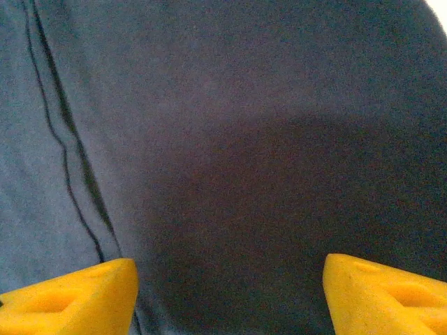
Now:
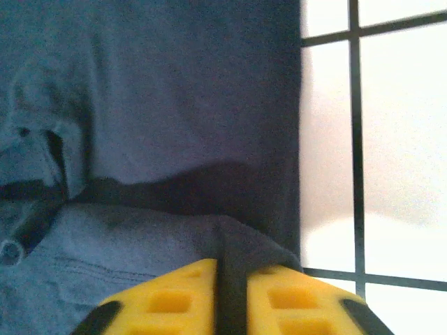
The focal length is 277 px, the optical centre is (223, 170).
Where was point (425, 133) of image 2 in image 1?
out of view
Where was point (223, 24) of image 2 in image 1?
out of view
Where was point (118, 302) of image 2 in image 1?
on the gripper
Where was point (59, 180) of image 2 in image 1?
out of view
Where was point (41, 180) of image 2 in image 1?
out of view
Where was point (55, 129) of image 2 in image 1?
out of view
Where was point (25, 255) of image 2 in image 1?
out of view
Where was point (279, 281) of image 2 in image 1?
on the gripper
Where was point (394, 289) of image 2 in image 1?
out of view
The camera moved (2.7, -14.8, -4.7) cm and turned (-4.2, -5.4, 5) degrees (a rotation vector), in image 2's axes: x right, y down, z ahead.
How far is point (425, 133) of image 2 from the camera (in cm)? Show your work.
Match in image 1: out of view, so can't triangulate
Depth: about 10.3 cm
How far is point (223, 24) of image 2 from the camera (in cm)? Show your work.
Match in image 1: out of view, so can't triangulate
Depth: about 12.5 cm
